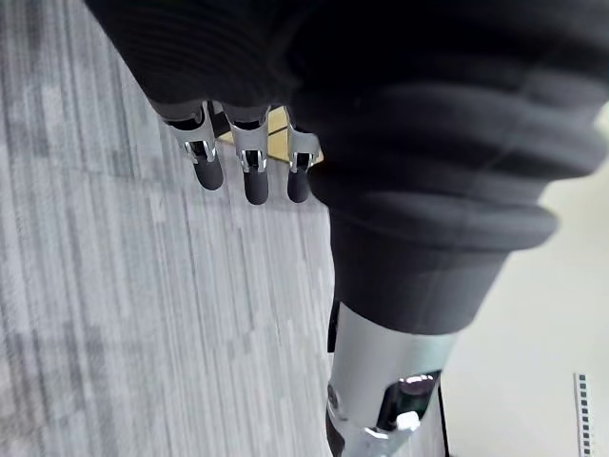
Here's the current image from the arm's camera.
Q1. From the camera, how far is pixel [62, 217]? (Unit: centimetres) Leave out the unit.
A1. 57.2

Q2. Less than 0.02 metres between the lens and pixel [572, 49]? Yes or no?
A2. no

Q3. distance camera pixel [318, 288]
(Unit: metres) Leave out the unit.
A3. 1.303

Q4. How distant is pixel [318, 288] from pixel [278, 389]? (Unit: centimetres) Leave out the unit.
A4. 44.6

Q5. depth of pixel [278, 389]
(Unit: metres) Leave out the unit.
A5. 1.007

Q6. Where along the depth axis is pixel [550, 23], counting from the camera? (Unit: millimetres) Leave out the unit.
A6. 47

